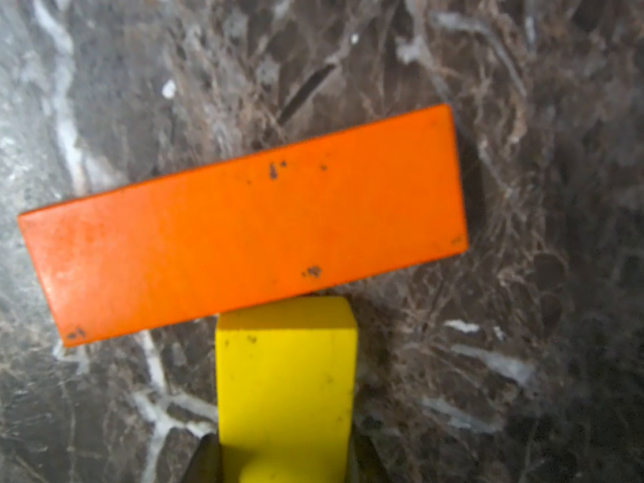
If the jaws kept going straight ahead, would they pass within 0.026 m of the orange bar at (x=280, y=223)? No.
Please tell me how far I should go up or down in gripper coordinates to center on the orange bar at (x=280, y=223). 0.054 m up.
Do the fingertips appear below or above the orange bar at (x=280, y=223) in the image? Below.
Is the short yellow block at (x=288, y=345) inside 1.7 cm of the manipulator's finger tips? No.
